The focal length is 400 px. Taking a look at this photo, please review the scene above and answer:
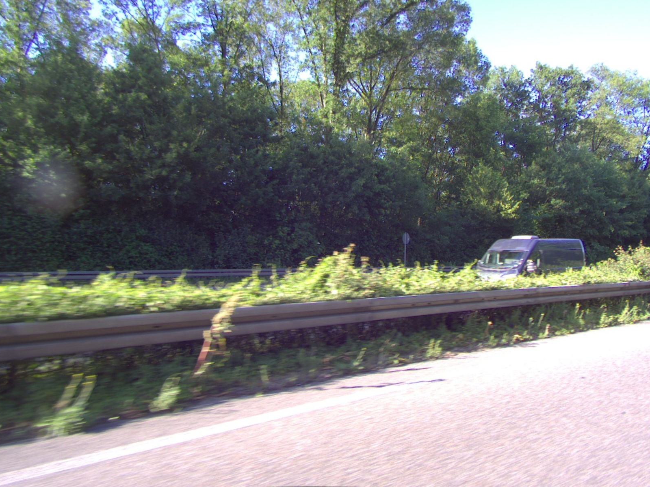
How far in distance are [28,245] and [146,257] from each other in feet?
15.6

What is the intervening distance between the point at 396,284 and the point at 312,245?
60.8 feet

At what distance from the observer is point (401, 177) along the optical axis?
30.0 m

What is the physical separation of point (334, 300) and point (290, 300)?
72 centimetres

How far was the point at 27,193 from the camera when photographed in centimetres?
1713

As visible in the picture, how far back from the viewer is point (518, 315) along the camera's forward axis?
7.75 metres

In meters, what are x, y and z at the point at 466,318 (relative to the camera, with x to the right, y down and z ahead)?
(2.36, 1.21, 6.73)

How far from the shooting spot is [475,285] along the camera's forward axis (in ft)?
22.3

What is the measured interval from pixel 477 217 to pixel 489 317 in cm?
2799

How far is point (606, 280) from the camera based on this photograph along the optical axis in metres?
9.40

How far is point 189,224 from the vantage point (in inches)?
841

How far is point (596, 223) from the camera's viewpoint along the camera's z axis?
4120cm

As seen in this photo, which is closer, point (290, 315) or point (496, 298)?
point (290, 315)

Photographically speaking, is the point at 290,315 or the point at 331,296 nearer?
the point at 290,315

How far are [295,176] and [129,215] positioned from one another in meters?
9.02

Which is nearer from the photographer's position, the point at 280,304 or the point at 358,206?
the point at 280,304

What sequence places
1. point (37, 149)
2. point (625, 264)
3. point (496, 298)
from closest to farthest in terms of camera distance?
1. point (496, 298)
2. point (625, 264)
3. point (37, 149)

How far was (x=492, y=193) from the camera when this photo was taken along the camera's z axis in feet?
111

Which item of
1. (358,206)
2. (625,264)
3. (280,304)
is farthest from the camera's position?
(358,206)

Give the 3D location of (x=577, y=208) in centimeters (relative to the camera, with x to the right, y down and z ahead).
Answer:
(2532, -334, 4082)

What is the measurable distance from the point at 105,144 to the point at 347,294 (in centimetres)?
1721

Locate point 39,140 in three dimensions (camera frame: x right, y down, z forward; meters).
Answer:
(-12.19, -4.24, 16.79)

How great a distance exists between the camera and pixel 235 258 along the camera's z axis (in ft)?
73.0
